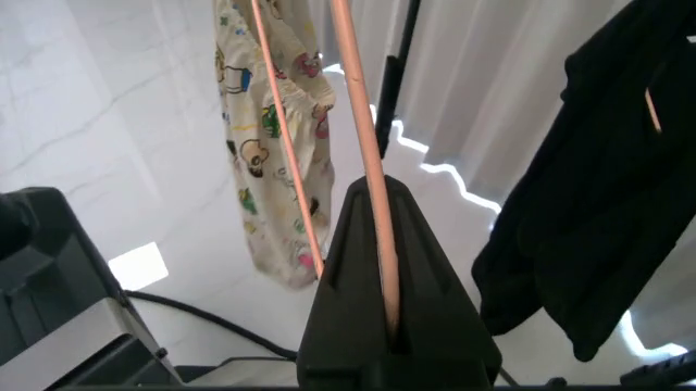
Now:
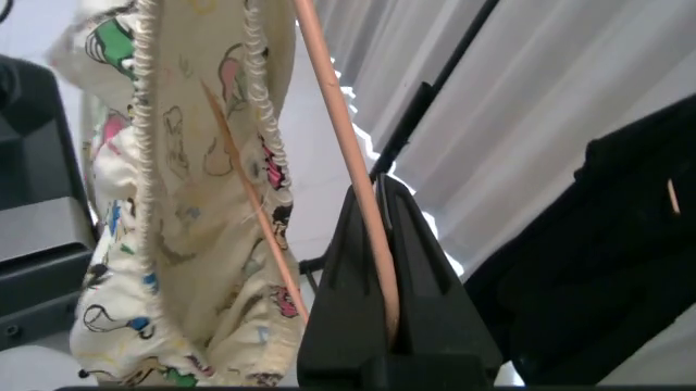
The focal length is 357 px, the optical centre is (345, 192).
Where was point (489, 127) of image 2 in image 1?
[479, 63]
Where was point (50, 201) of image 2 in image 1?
[92, 308]
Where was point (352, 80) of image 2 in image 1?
[335, 59]
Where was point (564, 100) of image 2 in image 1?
[545, 11]
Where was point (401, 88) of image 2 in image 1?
[383, 51]
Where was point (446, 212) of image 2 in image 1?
[464, 158]
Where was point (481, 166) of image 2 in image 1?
[483, 104]
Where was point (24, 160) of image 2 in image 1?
[62, 277]
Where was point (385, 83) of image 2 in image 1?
[366, 51]
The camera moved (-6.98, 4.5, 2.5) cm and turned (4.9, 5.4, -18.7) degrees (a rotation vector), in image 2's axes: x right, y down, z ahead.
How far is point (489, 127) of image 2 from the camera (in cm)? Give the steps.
Match in image 1: (479, 63)
Lens distortion: small
With the camera's turn undone = (479, 63) rotated by (-4.9, -5.4, 18.7) degrees = (467, 141)
Shift in x = 467 − 489 = -22 px
Pixels from centre = 467 − 345 = 122 px
Depth = (focal length × move right − pixels from centre × move ahead) / shift = (357 × (-6.98) − 122 × 2.5) / (-22) = (-2491.86 − 305) / (-22) = -2796.86 / (-22) = 127.1 cm
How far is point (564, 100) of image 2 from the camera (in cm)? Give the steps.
Match in image 1: (545, 11)
Lens distortion: small
With the camera's turn undone = (545, 11) rotated by (-4.9, -5.4, 18.7) degrees = (536, 117)
Shift in x = 536 − 564 = -28 px
Pixels from centre = 536 − 345 = 191 px
Depth = (focal length × move right − pixels from centre × move ahead) / shift = (357 × (-6.98) − 191 × 2.5) / (-28) = (-2491.86 − 477.5) / (-28) = -2969.36 / (-28) = 106.0 cm
